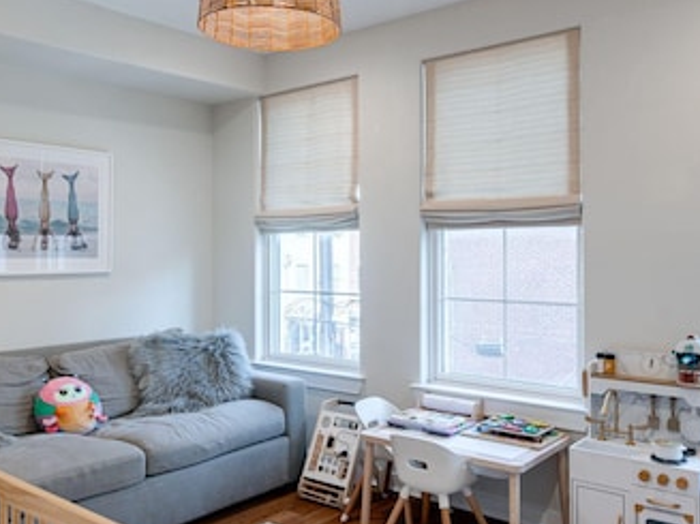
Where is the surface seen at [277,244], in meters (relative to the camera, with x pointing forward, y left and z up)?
(4.72, 0.51, 0.11)

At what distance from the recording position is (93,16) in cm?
377

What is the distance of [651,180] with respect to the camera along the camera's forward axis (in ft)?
10.1

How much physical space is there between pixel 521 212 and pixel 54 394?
2.60 m

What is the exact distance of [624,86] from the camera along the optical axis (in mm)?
3175

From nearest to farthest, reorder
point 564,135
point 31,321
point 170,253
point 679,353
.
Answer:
point 679,353 < point 564,135 < point 31,321 < point 170,253

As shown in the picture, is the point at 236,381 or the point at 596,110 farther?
the point at 236,381

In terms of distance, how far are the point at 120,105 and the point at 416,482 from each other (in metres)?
3.06

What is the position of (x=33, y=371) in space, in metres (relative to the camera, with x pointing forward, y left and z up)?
(3.59, 1.70, -0.59)

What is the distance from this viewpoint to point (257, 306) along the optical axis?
185 inches

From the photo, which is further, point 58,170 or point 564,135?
point 58,170

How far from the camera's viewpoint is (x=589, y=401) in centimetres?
312

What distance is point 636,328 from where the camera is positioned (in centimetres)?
310

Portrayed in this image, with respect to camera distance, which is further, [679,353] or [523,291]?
[523,291]

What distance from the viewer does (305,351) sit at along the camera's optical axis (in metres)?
4.56

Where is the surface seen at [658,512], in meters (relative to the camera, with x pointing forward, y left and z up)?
(2.69, -1.26, -1.03)

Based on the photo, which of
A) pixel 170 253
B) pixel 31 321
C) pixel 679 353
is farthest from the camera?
pixel 170 253

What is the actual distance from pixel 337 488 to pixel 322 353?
3.26 ft

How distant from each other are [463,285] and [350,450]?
3.74 feet

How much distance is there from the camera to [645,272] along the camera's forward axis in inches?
122

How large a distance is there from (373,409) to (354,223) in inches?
46.8

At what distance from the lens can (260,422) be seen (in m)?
3.80

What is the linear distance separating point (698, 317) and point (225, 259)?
3.13 m
